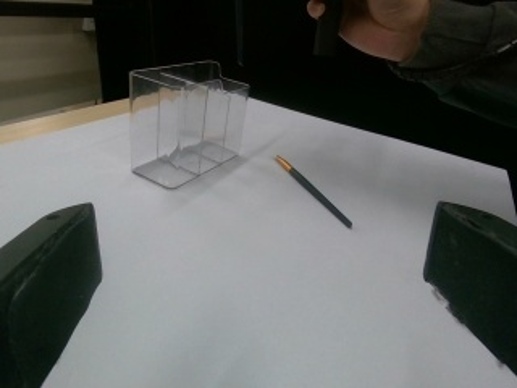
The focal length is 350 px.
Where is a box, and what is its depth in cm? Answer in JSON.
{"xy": [189, 122], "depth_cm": 32.1}
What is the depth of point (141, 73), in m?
0.32
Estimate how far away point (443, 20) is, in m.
0.33
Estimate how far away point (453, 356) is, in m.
0.21
